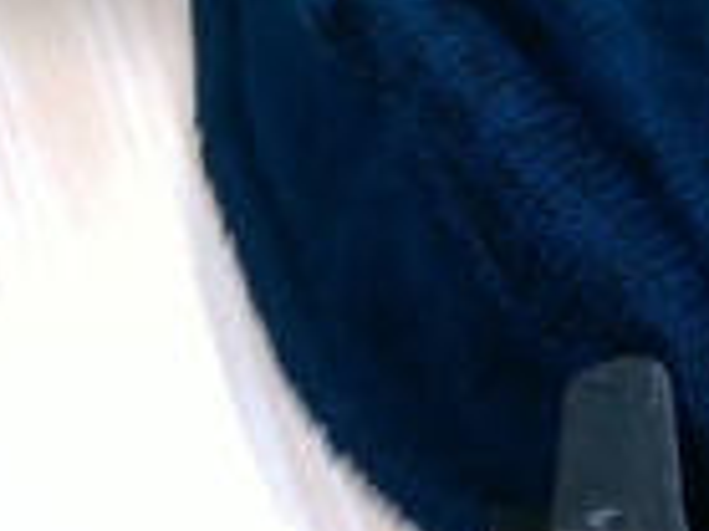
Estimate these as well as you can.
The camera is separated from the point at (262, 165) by 6.7 in.
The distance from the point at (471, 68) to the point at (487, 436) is 1.6 in.
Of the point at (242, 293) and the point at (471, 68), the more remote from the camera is the point at (242, 293).
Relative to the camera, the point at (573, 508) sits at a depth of 2.9 in.
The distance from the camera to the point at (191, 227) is 7.7 in.
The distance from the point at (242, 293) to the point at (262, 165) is 0.9 in.
